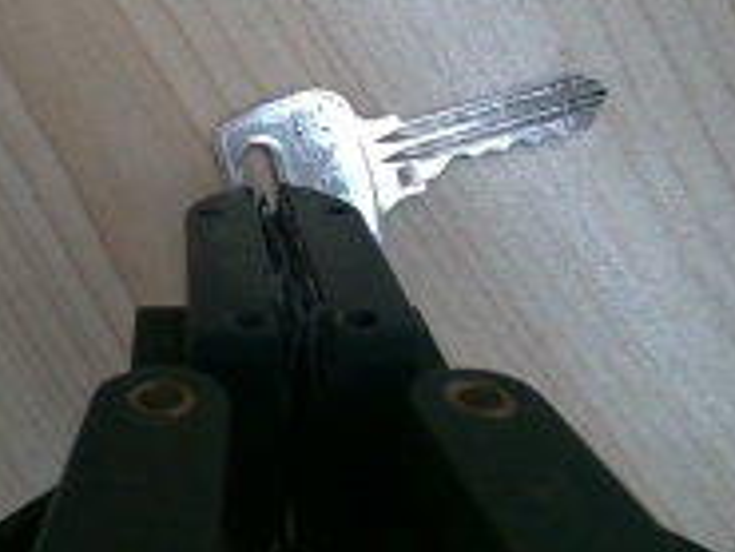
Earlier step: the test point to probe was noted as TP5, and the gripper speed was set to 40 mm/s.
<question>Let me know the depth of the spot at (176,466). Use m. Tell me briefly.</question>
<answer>Depth: 0.062 metres.</answer>
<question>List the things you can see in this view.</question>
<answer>a key, black gripper jaws, a wooden surface</answer>
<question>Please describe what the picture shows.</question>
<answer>A black gripper is closed around the hole end of a silver key, with a light wood-grain surface behind it.</answer>
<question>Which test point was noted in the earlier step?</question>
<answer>TP5</answer>
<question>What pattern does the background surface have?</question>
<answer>streaky wood grain</answer>
